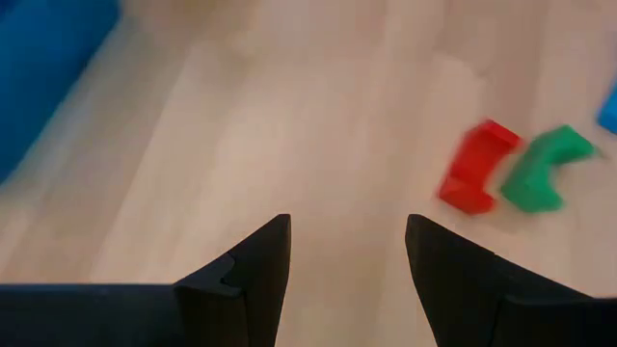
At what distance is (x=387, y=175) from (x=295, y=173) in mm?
68

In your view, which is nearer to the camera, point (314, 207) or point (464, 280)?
point (464, 280)

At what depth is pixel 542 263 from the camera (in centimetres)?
23.1

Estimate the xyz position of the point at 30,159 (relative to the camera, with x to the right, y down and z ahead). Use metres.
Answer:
(-0.192, -0.012, 0.211)

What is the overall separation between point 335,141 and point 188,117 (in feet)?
0.361

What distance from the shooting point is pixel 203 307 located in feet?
0.144

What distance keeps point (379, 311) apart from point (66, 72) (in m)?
0.270

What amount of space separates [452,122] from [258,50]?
0.539 feet

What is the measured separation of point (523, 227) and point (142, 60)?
316mm

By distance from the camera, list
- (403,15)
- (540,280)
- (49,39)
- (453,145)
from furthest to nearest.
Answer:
(403,15)
(453,145)
(49,39)
(540,280)

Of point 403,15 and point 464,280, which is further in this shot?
point 403,15

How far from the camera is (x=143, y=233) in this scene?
20.8 cm

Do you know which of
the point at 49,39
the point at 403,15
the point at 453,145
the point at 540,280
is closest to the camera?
the point at 540,280

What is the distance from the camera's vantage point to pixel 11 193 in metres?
0.205

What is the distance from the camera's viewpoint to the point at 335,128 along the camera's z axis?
237 millimetres

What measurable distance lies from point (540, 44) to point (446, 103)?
0.367ft

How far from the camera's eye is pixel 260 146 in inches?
9.00

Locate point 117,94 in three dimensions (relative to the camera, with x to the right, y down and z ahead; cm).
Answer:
(-14.2, -6.0, 22.6)

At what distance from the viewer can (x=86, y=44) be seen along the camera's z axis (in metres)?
0.217

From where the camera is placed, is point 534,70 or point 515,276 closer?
point 515,276

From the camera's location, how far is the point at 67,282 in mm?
197

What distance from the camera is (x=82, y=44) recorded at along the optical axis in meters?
0.215

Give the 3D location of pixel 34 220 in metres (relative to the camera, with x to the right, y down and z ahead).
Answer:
(-0.182, 0.029, 0.203)
